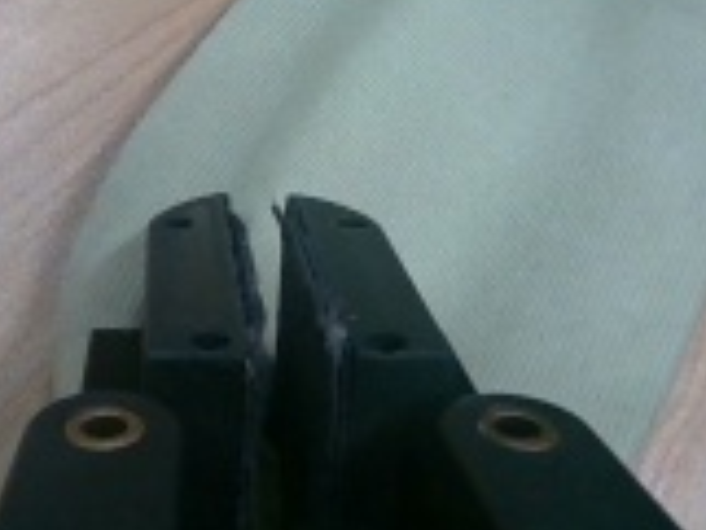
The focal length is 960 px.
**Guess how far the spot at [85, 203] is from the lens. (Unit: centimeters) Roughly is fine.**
roughly 11 cm

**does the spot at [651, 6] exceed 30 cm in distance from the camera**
nope

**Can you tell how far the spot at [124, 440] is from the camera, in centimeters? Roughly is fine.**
roughly 7 cm

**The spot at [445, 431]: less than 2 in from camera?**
nope

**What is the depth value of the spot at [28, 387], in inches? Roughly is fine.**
roughly 4 in

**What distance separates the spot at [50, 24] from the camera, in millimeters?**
roughly 126 mm

